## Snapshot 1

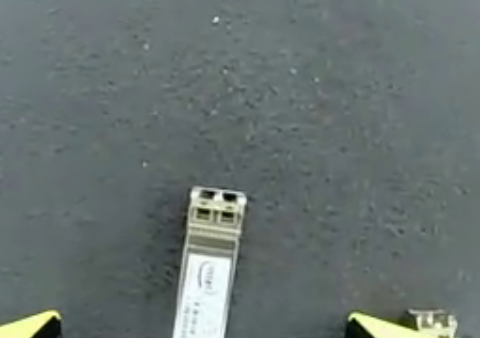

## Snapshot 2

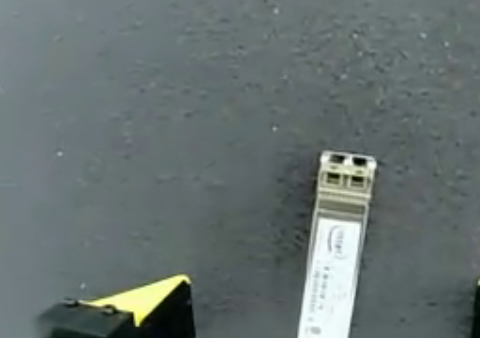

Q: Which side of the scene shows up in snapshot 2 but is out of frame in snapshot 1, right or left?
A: Left.
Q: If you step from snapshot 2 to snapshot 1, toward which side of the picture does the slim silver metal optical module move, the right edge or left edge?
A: Left edge.
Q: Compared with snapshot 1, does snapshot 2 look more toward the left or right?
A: Left.
